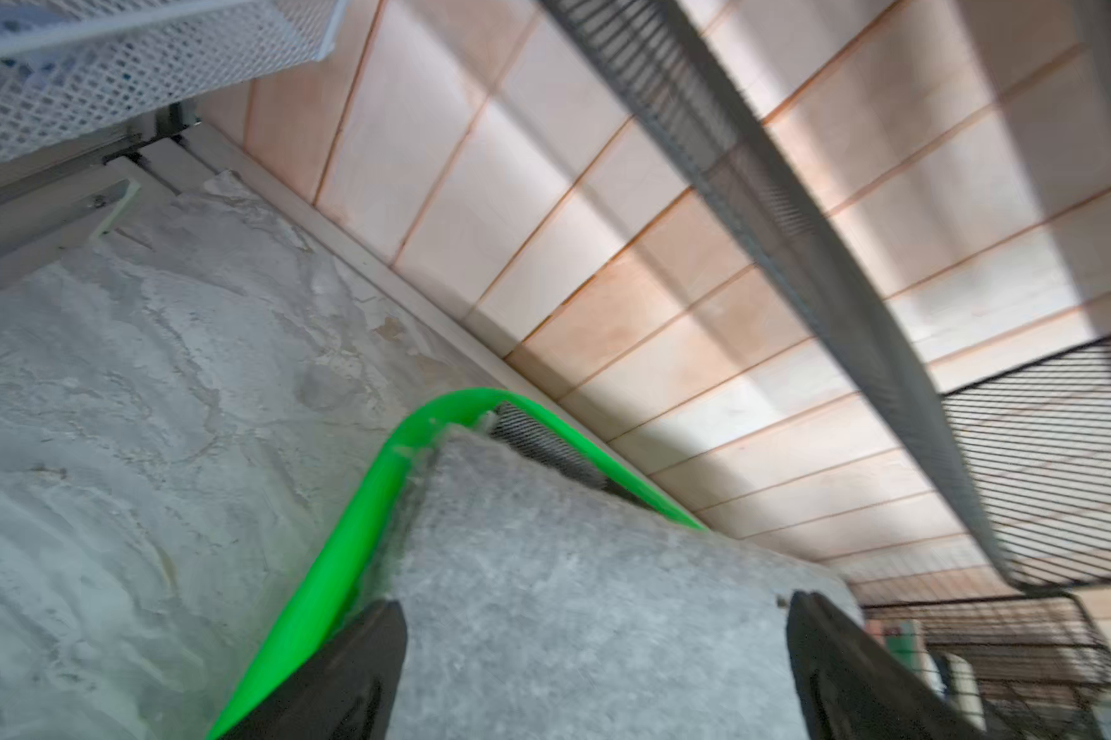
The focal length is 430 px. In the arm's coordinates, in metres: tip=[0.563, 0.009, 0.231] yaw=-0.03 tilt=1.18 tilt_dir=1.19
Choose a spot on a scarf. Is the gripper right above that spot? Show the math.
Scarf: pixel (577, 573)
Spot straight below the gripper: (428, 632)
Offset right in the image ~ 0.058 m
Offset up in the image ~ 0.023 m
Image right, in the arm's axes = (cos(yaw), sin(yaw)) = (cos(-0.03), sin(-0.03)) = (1.000, -0.030)
Image up, in the arm's axes = (-sin(yaw), cos(yaw)) = (0.030, 1.000)
Move = offset right * image right + offset up * image up = 0.058 * (1.000, -0.030) + 0.023 * (0.030, 1.000) = (0.059, 0.021) m
Target = tip + move = (0.563, 0.009) + (0.059, 0.021) = (0.622, 0.030) m
Length of the move = sqrt(0.059**2 + 0.021**2) = 0.063 m
Lined up (within 0.02 m)? 0.063 >= 0.02, so no
